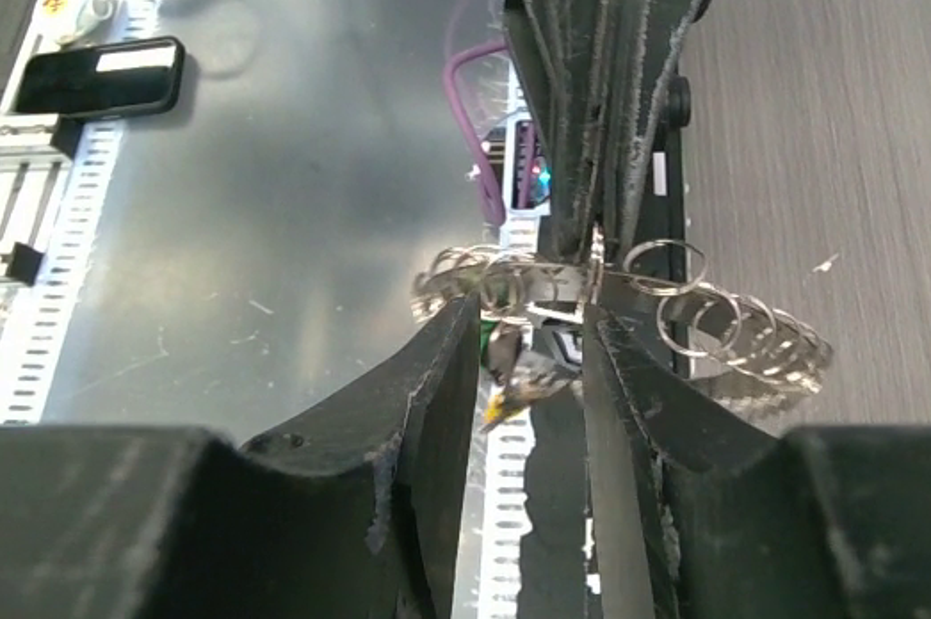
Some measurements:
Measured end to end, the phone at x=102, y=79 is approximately 0.15 meters.
